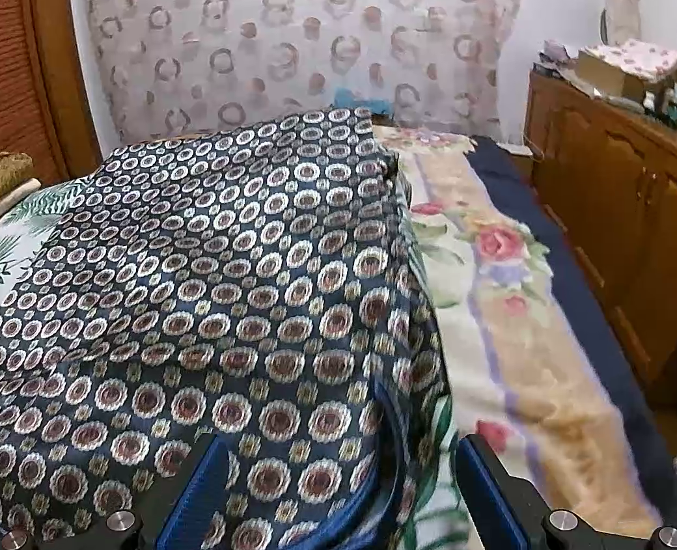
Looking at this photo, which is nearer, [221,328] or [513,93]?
[221,328]

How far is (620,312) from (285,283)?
1.39 m

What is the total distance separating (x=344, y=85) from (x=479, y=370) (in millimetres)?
1788

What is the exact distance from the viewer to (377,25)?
1.75 metres

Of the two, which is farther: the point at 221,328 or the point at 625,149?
the point at 625,149

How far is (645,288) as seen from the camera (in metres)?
1.04

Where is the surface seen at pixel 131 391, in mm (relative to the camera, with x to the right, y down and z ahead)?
(-91, 48, 161)

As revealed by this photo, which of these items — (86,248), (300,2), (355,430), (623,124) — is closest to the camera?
(355,430)

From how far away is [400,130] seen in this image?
1433 mm

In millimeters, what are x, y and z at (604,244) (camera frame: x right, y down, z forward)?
(961, -149, 1289)

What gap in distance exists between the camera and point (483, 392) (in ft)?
1.64

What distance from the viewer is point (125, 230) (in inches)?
10.87

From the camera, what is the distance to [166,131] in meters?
2.09

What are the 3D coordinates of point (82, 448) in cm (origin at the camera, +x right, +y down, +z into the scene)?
(-10.6, 6.6, 13.5)

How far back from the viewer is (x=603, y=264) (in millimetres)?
1301

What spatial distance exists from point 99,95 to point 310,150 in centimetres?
234.7

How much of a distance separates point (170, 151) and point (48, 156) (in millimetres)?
1210

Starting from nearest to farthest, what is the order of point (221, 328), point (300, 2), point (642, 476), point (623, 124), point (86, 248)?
point (221, 328), point (86, 248), point (642, 476), point (623, 124), point (300, 2)

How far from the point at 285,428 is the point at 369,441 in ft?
0.11

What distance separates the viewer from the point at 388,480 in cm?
12.9

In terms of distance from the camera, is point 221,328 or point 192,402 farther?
point 221,328

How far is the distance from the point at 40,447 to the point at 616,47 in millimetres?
2114

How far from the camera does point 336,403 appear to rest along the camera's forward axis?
151mm
